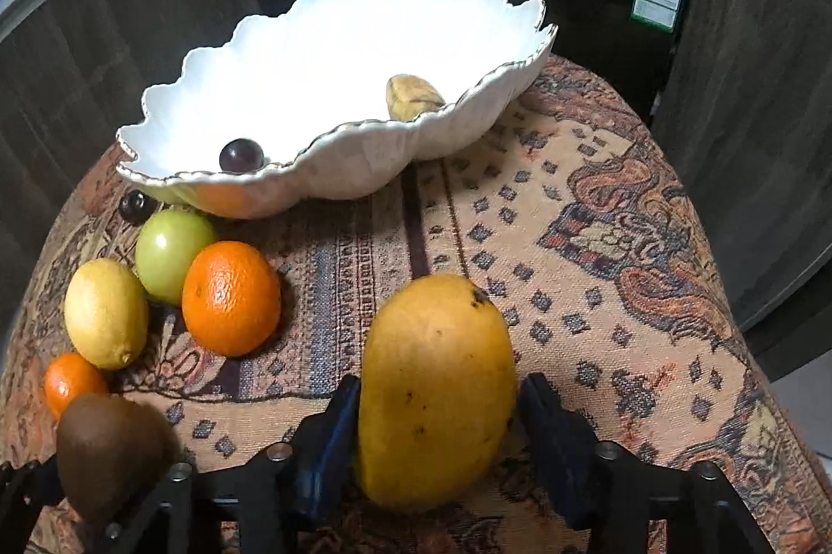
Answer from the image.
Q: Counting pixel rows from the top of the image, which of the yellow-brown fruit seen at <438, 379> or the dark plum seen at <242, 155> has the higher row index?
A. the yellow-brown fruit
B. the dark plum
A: A
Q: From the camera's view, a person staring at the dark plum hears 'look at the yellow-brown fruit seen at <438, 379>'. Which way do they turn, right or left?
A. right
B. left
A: A
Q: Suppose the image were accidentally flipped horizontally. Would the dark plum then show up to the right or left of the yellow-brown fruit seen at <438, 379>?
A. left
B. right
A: B
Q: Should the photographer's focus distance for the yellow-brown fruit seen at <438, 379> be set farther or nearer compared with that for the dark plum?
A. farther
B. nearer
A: B
